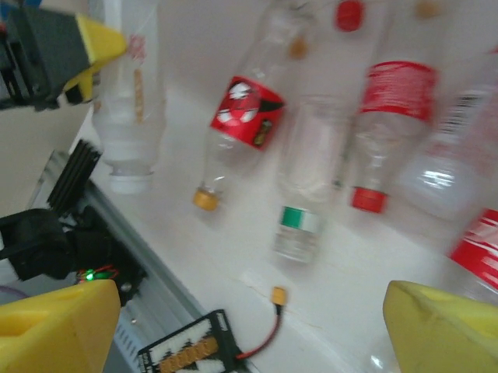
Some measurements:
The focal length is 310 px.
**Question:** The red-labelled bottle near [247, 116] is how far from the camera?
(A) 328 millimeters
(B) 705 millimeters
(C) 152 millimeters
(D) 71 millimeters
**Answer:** (A) 328 millimeters

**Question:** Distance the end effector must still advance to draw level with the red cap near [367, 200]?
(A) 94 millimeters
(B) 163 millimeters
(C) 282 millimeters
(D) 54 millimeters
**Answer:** (B) 163 millimeters

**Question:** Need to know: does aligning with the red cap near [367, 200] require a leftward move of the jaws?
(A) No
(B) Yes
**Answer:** (A) No

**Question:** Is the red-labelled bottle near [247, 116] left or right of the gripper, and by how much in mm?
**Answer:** 4 millimeters left

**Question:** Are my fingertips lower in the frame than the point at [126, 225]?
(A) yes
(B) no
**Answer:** (A) yes

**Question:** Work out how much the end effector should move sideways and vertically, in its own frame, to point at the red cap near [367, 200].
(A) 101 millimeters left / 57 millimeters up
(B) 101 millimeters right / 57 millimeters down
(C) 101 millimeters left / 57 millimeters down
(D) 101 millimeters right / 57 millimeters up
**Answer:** (B) 101 millimeters right / 57 millimeters down

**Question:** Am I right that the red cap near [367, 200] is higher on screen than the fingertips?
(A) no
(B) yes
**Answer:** (B) yes

